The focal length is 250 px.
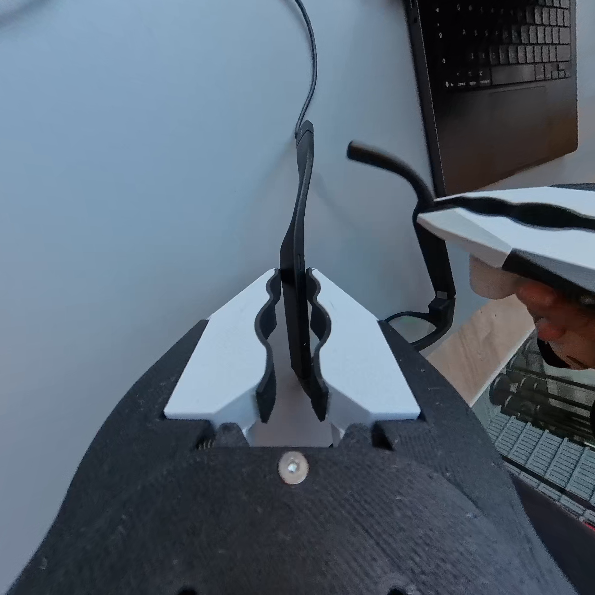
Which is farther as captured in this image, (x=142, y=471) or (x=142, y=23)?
(x=142, y=23)

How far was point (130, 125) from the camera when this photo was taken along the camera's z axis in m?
0.139

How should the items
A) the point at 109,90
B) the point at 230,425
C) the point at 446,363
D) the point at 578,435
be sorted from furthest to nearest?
1. the point at 578,435
2. the point at 446,363
3. the point at 109,90
4. the point at 230,425

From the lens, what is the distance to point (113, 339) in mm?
146

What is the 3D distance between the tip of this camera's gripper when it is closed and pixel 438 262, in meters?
0.120

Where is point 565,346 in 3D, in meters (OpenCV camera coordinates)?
(0.185, 0.034, 0.172)

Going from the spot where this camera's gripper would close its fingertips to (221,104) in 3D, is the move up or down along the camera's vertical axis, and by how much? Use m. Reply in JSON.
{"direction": "up", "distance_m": 0.108}

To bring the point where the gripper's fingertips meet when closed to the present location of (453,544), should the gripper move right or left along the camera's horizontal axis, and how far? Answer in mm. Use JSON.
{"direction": "right", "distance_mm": 26}

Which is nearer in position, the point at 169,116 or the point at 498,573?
the point at 498,573

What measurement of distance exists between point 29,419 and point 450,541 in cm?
19.2

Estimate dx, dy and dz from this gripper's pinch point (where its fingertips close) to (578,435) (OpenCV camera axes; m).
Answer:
(2.103, 1.048, 1.716)

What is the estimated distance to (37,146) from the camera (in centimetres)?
12.3

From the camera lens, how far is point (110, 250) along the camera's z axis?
140mm

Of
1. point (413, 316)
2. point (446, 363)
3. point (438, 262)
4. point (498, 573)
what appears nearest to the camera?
point (498, 573)

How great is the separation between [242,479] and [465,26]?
15.08 inches

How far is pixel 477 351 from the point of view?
5.628 ft

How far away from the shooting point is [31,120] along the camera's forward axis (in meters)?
0.122

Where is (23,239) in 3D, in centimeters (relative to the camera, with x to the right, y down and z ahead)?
(-13.7, -2.9, 12.4)

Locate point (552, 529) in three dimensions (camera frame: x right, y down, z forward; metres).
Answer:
(0.198, 0.180, 0.194)

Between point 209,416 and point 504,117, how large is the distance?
40.7 centimetres

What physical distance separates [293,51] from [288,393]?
0.253 meters

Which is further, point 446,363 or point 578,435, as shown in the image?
point 578,435

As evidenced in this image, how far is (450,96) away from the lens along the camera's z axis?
0.774ft

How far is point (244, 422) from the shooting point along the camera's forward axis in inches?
2.71

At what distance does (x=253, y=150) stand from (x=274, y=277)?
0.104 m

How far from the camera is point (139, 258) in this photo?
0.483 feet

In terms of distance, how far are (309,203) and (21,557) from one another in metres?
0.274
